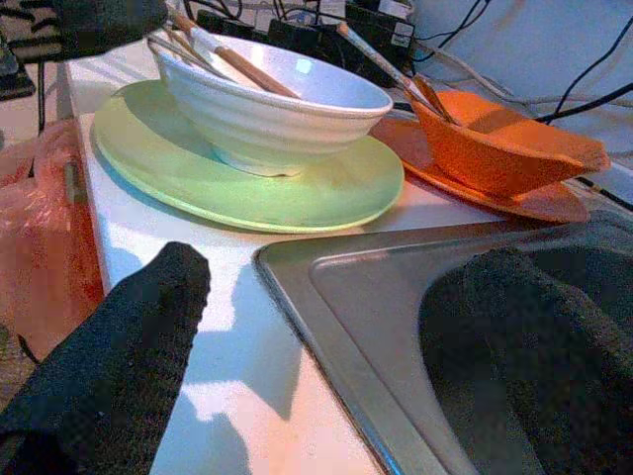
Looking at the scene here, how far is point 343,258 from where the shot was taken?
21.8 centimetres

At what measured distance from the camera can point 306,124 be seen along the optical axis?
0.210 m

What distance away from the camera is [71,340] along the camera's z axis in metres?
0.063

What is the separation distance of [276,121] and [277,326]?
0.347 ft

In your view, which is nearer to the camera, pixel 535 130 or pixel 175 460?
pixel 175 460

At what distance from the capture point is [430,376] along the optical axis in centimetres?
16.5

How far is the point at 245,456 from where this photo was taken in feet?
0.390

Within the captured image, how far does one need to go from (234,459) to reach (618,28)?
21.95 inches

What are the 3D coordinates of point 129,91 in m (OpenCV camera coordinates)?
(-0.134, -0.103, 0.287)

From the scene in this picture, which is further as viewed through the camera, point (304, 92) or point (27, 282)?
point (27, 282)

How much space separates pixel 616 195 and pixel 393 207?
1.090 feet

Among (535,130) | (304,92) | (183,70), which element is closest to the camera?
(183,70)

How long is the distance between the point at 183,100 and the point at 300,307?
0.135 meters

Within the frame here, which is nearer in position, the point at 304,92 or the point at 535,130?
the point at 304,92

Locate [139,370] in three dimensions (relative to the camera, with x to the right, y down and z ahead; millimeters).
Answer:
(-29, 23, 65)

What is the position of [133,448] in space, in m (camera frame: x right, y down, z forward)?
(-0.029, 0.035, 0.064)

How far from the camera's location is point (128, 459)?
0.063 metres

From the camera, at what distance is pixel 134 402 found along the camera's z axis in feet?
0.209

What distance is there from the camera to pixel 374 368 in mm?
159

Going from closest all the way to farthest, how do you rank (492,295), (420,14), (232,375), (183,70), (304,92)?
1. (492,295)
2. (232,375)
3. (183,70)
4. (304,92)
5. (420,14)

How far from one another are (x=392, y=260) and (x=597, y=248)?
0.752 feet

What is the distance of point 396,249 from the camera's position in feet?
0.787

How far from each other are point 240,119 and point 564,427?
190 mm
